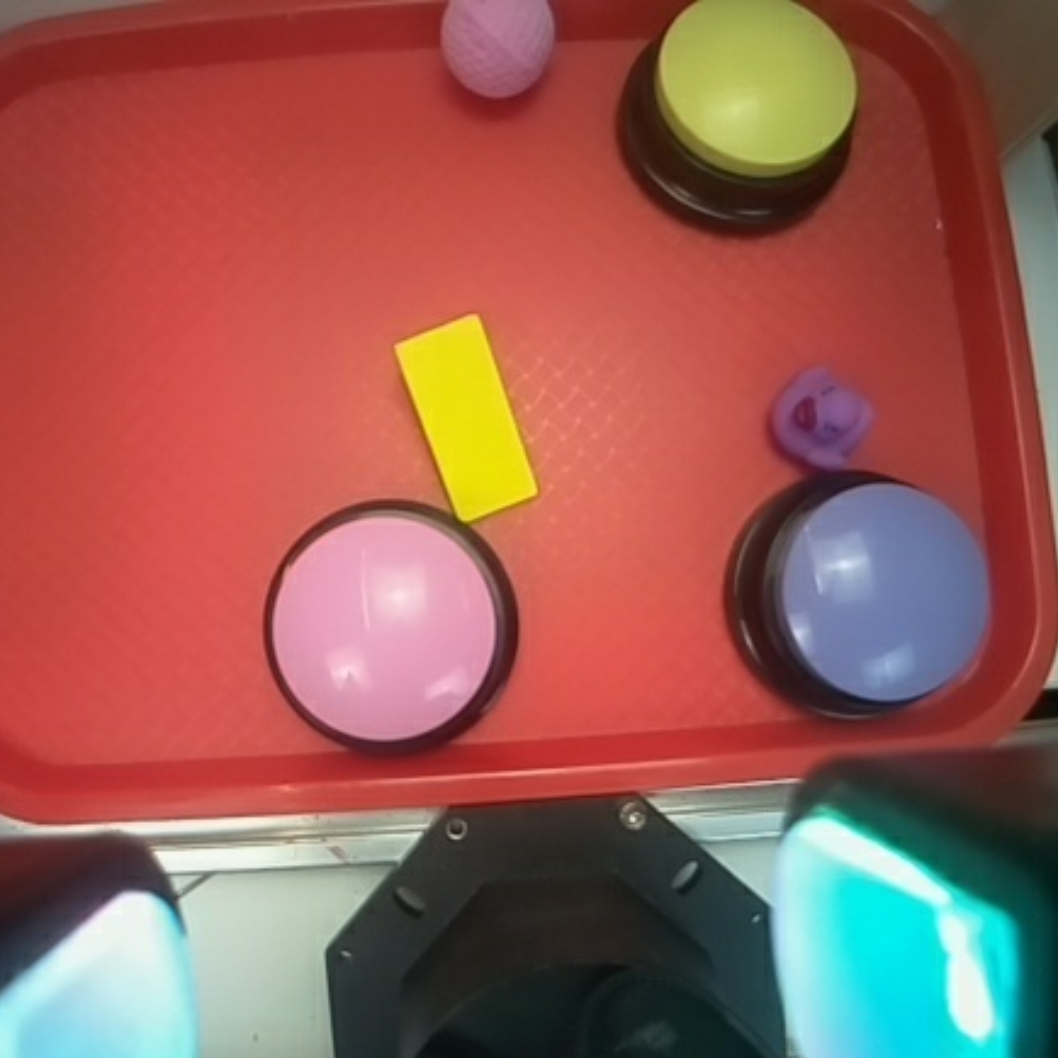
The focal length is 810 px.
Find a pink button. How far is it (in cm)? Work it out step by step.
Pixel: (390, 623)
Edge pixels: (391, 502), (391, 750)
Span in pixels = 750 - 502 = 248 px
Real span ≈ 8.1 cm
Depth = focal length × real span / span in pixels = 810 × 8.1 / 248 = 26.5 cm
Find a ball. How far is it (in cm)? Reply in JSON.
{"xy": [499, 40], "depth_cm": 28.4}
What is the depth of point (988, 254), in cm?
29.1
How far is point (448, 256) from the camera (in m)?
0.301
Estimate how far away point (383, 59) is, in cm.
30.6
